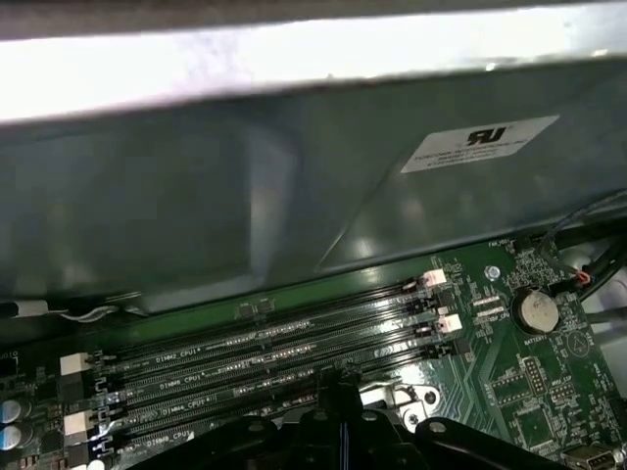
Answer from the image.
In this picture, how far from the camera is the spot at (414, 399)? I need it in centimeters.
16.9 centimeters
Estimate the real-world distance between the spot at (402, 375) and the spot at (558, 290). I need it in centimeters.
9.6 centimeters
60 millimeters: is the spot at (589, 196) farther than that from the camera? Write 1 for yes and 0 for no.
1
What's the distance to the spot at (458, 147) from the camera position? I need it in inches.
3.1 inches
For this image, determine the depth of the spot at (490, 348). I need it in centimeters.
18.5 centimeters
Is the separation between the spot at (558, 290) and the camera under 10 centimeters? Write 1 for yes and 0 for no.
0
